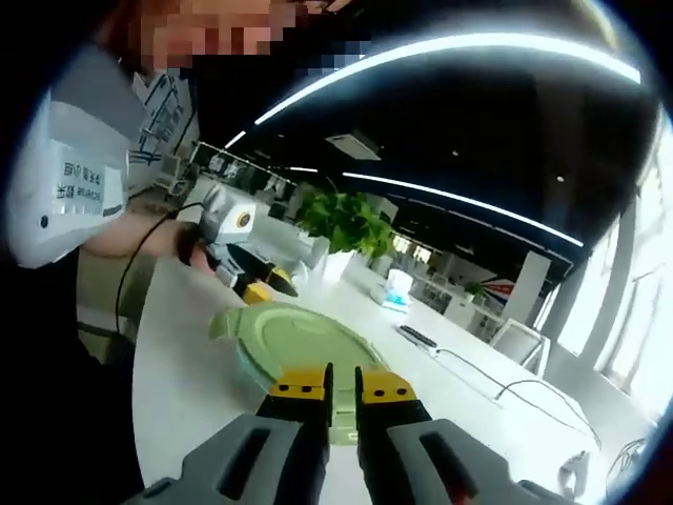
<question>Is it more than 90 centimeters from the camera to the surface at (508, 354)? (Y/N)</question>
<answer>Y</answer>
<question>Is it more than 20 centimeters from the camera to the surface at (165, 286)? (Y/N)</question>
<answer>Y</answer>
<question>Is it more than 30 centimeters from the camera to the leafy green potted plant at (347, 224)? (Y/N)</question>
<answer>Y</answer>
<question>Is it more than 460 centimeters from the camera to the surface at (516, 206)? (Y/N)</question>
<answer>N</answer>
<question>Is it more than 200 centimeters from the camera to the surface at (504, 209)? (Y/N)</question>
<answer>Y</answer>
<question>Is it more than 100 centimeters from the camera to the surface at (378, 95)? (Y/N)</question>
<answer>Y</answer>
